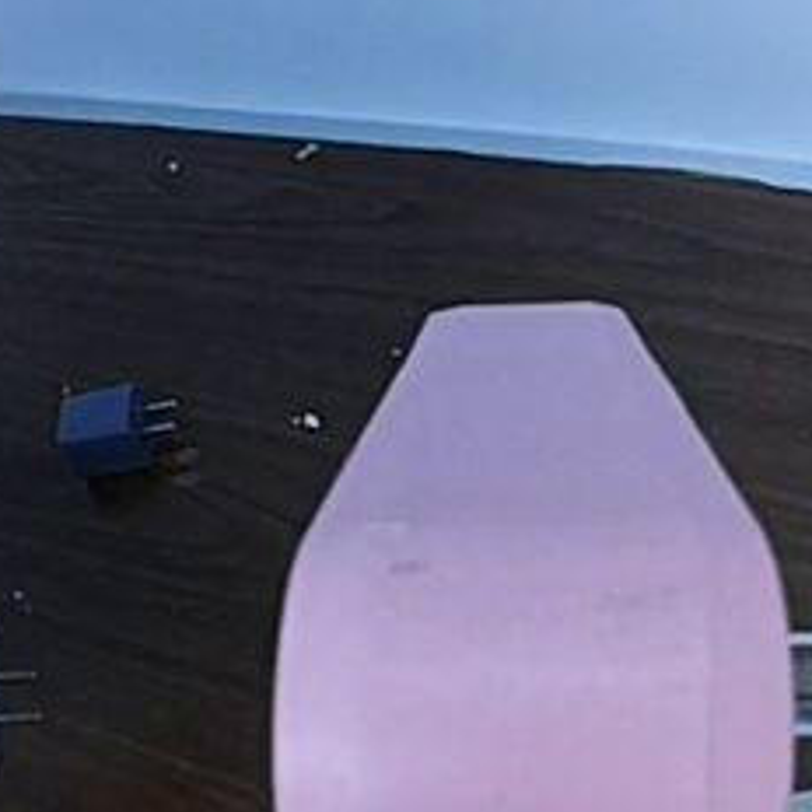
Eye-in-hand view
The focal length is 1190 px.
**If the pink socket block at (537,631) stays put and the plug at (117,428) is nudged sideways toward it, is the plug nudged left or right?**
right

**If the photo were rotated 180 degrees, would the pink socket block at (537,631) be to the left or right of the plug?**
left

